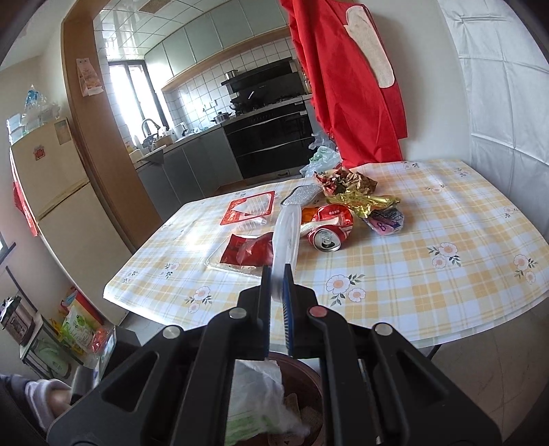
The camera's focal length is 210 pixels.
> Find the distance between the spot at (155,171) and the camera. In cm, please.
About 155.8 cm from the camera.
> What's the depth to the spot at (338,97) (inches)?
I'd say 22.1 in.
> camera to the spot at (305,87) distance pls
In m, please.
That's 2.080 m.
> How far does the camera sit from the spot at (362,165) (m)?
That's 0.678 m.
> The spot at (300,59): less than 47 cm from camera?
no
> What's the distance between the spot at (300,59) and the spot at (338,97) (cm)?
They're about 25.2 cm apart.
